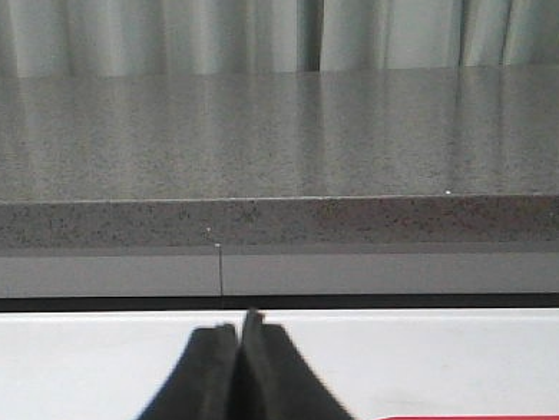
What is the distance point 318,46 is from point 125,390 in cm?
75.7

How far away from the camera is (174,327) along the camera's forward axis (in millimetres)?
547

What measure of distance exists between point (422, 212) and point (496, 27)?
0.65m

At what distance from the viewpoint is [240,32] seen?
1.10 metres

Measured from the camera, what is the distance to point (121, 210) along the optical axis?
0.54 metres

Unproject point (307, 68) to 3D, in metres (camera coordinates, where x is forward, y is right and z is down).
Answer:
(1.105, 0.043, -0.222)

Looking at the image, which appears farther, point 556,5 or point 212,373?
point 556,5

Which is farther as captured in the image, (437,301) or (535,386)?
(437,301)

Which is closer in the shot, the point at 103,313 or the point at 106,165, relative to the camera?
the point at 103,313

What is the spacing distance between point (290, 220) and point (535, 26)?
0.72 m

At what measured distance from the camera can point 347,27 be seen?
1.08 metres

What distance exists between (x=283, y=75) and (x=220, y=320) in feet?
1.92

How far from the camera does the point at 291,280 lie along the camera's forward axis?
573mm

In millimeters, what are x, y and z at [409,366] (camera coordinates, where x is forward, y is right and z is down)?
(495, 89, 108)

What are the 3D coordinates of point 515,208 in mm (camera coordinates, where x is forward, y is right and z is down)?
(538, 175, -1)

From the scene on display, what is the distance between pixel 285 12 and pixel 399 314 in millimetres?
633

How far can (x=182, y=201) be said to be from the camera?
1.767ft

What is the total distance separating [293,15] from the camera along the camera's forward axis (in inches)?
41.76

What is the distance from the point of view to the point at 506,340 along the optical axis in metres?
0.53

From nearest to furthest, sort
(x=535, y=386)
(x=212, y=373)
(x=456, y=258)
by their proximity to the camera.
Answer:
(x=212, y=373), (x=535, y=386), (x=456, y=258)

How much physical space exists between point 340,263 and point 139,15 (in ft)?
2.17

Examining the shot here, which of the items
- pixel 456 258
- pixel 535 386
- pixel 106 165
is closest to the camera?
pixel 535 386

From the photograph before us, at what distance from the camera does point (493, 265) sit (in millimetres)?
564
